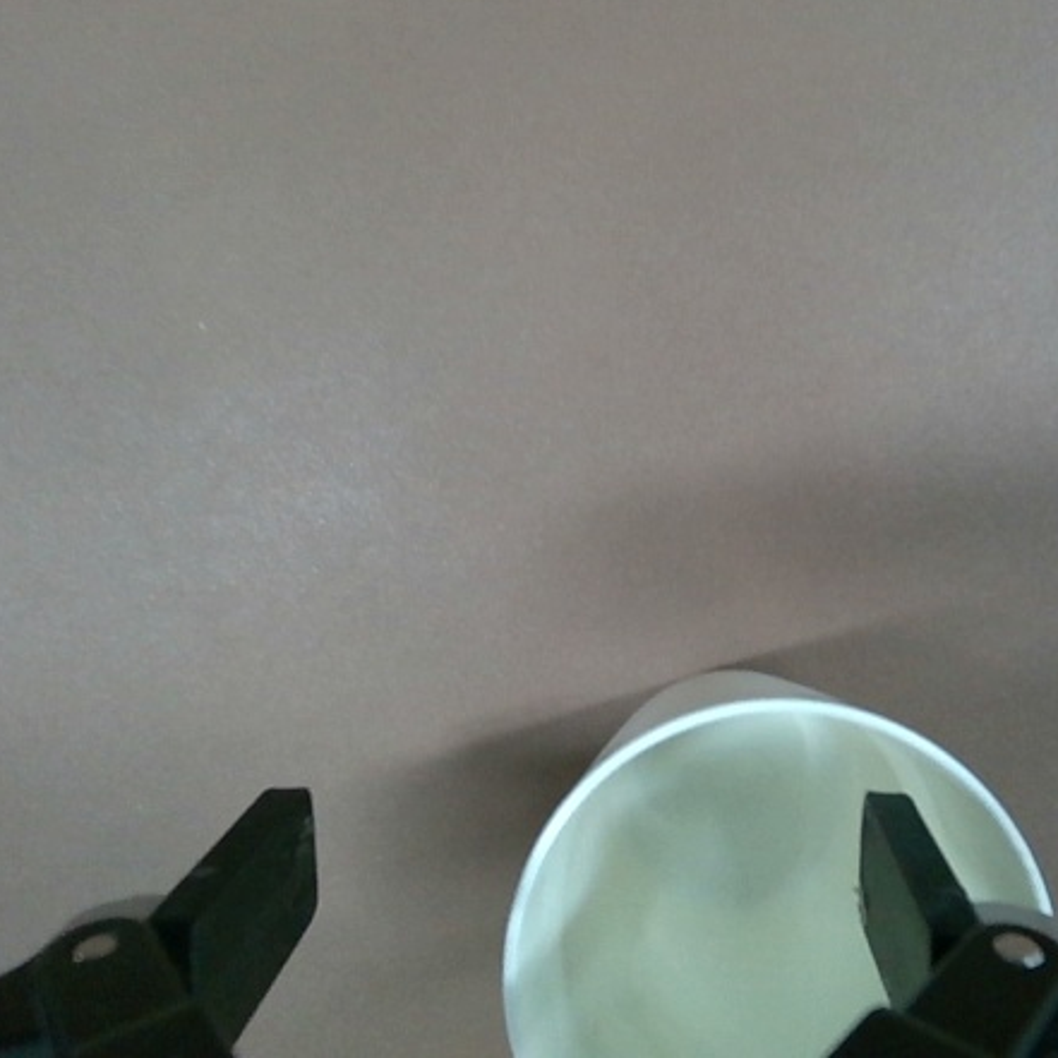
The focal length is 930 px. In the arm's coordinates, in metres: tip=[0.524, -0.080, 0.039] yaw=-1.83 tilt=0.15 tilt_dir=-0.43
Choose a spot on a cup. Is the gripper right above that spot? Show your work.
Cup: pixel (682, 912)
Going straight down, the gripper lands at: (594, 789)
Gap right in the image ≈ 0.020 m
Gap up in the image ≈ -0.028 m
Image right, in the arm's axes = (cos(yaw), sin(yaw)) = (cos(-1.83), sin(-1.83)) = (-0.256, -0.967)
Image up, in the arm's axes = (-sin(yaw), cos(yaw)) = (0.967, -0.256)
Move = gap right × image right + gap up × image up = 0.020 × (-0.256, -0.967) + (-0.028) × (0.967, -0.256) = (-0.032, -0.012) m
New position = tip + move = (0.524, -0.080) + (-0.032, -0.012) = (0.492, -0.092) m
Distance to move = √((-0.032)² + (-0.012)²) = 0.034 m
Lined up (within 0.02 m)? 0.034 ≥ 0.02, so no
